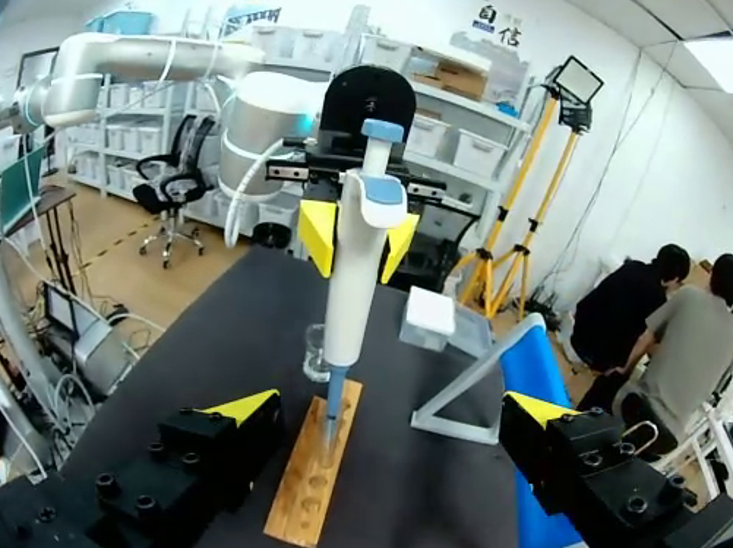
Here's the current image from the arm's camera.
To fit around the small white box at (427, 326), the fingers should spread eleven centimetres.
